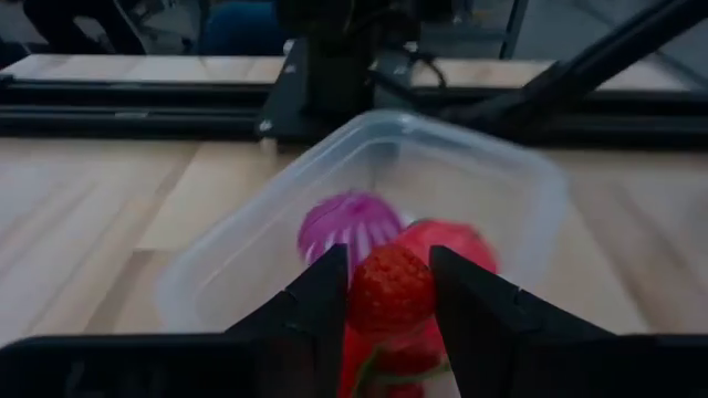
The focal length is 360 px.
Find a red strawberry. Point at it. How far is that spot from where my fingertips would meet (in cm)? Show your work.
Where the fingertips would meet: pixel (389, 265), depth: about 11.0 cm
Red strawberry: pixel (392, 291), depth: about 9.2 cm
Ahead = object depth - fingertip depth = 9.2 - 11.0 = -1.8 cm
Right of the fingertips: about -0.1 cm
Down from the fingertips: about 0.4 cm
Straight-line distance = sqrt(ahead^2 + right^2 + down^2) = sqrt((-1.8)^2 + (-0.1)^2 + 0.4^2) = 1.8 cm
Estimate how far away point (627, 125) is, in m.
0.288
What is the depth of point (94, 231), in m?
0.225
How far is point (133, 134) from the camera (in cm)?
30.2
